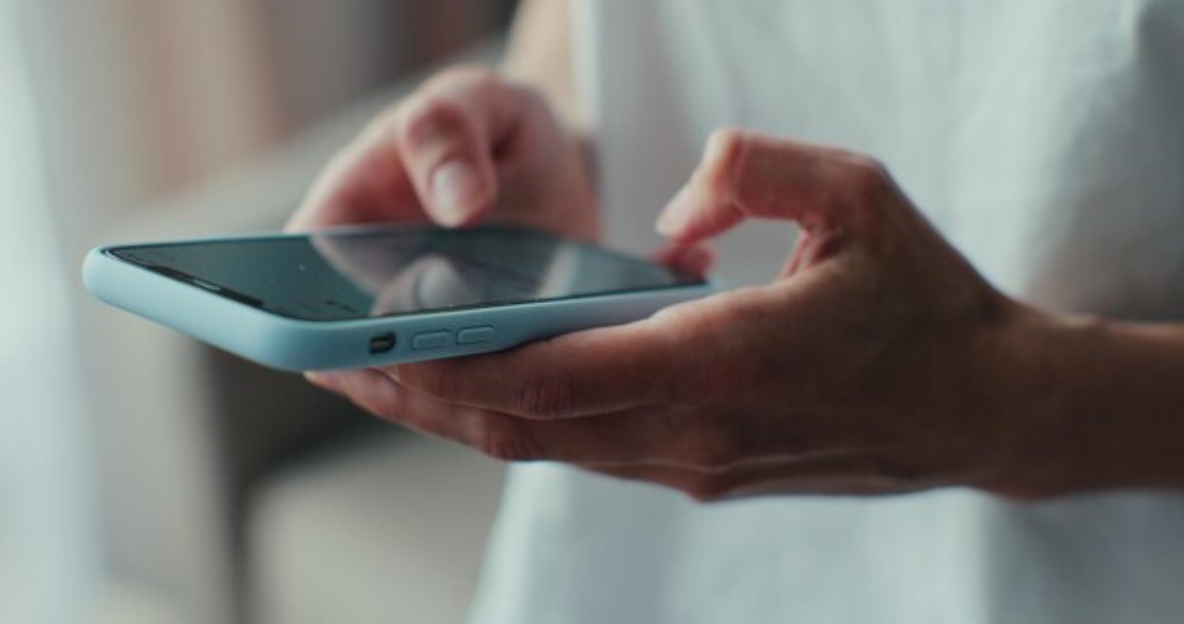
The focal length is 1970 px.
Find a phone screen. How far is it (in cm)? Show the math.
Location: (401, 271)
Edge pixels: (112, 254), (696, 277)
Size in the image = √((696 - 112)² + (277 - 254)²) = 584 px
Real size ≈ 14.6 cm
Distance from the camera = focal length × real size / size in the image = 1970 × 14.6 / 584 = 49.2 cm
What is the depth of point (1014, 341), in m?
0.496
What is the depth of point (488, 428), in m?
0.462
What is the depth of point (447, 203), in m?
0.518
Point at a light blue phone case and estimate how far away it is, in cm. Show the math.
Location: (362, 335)
Edge pixels: (89, 290), (713, 290)
Size in the image = 713 - 89 = 624 px
Real size ≈ 13.2 cm
Distance from the camera = focal length × real size / size in the image = 1970 × 13.2 / 624 = 41.7 cm
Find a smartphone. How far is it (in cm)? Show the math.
Location: (379, 294)
Edge pixels: (89, 288), (708, 288)
Size in the image = 708 - 89 = 619 px
Real size ≈ 14.1 cm
Distance from the camera = focal length × real size / size in the image = 1970 × 14.1 / 619 = 44.9 cm
